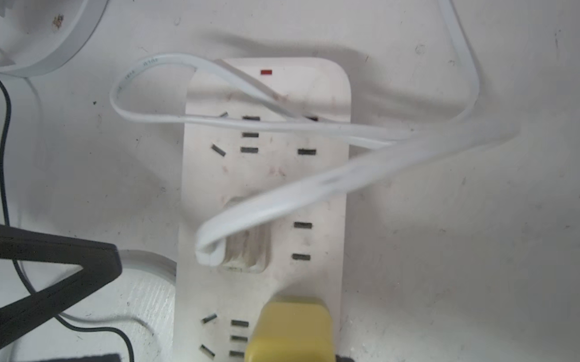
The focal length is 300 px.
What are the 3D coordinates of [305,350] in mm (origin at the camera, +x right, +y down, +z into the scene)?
(3, 39, 73)

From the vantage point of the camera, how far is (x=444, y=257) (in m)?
0.151

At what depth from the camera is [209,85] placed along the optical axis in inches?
5.55

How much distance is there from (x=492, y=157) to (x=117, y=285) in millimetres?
211

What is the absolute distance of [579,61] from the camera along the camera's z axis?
15.1 centimetres

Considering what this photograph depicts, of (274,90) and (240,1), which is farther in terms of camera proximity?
(240,1)

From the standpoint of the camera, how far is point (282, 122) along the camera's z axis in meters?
0.134

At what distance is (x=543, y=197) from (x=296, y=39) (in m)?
0.136

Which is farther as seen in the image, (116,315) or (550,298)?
(116,315)

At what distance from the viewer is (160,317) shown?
164 millimetres

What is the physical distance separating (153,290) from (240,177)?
9.2 cm

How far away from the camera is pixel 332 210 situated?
0.427ft

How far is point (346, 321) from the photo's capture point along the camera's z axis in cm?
15.3

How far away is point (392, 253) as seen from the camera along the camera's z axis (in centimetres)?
15.3

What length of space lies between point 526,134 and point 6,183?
308mm

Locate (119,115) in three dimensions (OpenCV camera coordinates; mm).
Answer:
(-108, -39, 178)

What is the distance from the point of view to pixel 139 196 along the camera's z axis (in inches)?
6.76

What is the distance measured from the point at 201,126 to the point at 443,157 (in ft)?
0.380

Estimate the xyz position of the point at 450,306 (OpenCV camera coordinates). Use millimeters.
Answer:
(74, 56, 149)

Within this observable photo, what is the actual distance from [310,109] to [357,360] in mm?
117
